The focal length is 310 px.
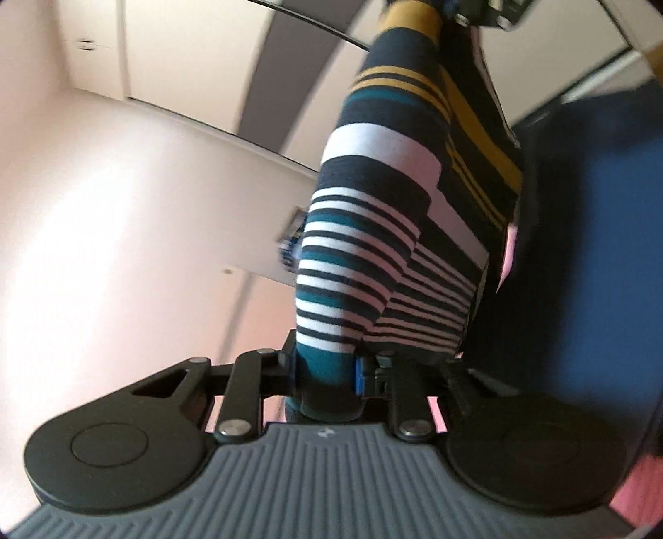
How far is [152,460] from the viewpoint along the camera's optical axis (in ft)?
0.151

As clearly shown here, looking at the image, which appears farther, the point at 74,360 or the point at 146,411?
the point at 74,360

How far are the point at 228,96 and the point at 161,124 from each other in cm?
55.2

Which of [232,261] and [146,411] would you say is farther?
[232,261]

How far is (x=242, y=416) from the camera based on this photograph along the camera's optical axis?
67 mm

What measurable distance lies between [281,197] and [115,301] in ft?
3.454

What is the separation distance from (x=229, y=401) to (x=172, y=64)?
1584 mm

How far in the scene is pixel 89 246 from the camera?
122.4 cm

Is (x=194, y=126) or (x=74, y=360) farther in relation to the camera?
(x=194, y=126)

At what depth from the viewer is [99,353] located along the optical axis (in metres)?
1.149

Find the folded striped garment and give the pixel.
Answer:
(373, 249)

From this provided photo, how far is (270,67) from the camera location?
3.619ft

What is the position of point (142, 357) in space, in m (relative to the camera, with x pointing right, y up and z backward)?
(-0.879, -0.401, -1.228)

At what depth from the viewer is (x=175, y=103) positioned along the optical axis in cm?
131.8

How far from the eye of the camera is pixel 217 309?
143.4 centimetres

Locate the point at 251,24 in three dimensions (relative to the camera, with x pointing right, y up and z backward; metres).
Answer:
(-0.308, 0.971, -0.908)

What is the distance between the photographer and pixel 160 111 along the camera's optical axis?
1403 millimetres

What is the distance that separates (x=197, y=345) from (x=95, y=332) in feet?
1.769
